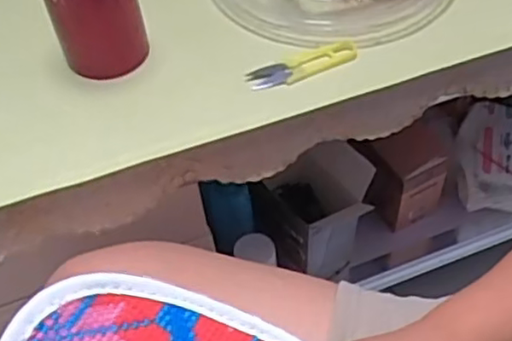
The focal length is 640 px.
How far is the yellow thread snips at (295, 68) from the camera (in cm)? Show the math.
Edge pixels: (249, 85), (356, 48)
Physical size ≈ 9.4 cm
Apparent size = √((356 − 249)² + (85 − 48)²) = 113 px
Depth = focal length × physical size ÷ apparent size = 640 × 9.4 ÷ 113 = 53.2 cm
